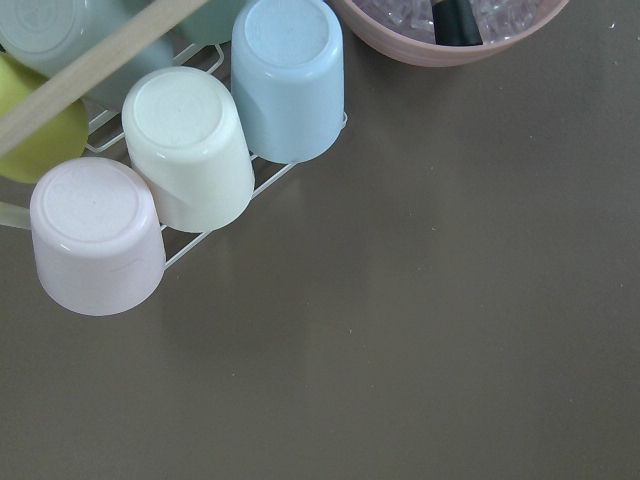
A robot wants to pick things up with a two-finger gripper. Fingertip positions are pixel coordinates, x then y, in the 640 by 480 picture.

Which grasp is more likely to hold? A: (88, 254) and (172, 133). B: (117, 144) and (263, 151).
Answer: B

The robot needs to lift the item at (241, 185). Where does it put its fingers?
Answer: [[79, 146], [181, 242]]

